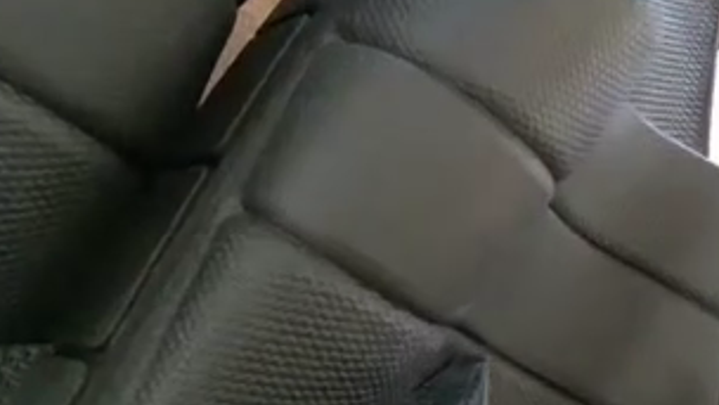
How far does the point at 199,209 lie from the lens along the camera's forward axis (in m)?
0.101

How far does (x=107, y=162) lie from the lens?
10.3 centimetres

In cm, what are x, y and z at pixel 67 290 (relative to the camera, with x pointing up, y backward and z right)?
(-1.1, -10.5, -3.6)

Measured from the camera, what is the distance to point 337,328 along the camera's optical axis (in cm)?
9.8

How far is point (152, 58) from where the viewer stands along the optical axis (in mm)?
103

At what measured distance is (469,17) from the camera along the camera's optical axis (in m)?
0.105

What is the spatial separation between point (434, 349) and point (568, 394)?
21 mm

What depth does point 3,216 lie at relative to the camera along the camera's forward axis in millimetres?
97

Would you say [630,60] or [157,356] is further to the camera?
[630,60]

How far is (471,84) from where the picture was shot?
4.09 inches

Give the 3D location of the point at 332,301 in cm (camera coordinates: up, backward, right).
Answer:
(-1.3, -9.8, -0.3)

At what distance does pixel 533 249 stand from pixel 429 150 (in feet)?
0.071

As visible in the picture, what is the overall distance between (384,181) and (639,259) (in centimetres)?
4.0

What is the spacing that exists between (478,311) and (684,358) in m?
0.032

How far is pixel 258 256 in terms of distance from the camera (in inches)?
3.80

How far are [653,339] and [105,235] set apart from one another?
7.6 cm

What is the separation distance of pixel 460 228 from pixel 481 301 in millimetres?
11

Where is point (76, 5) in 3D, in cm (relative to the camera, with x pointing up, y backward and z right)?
(2.2, -9.7, -3.1)

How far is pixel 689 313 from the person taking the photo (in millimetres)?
106
